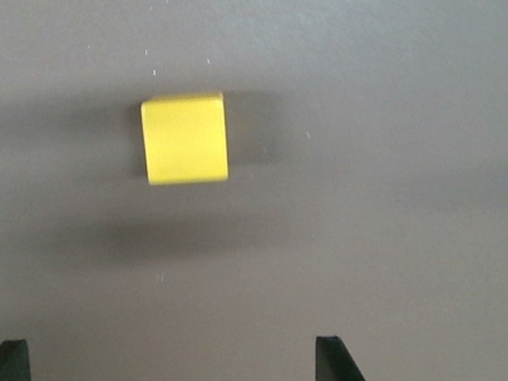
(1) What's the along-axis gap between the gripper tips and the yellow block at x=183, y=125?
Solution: 14.6 cm
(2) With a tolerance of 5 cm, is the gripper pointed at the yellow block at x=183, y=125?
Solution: no
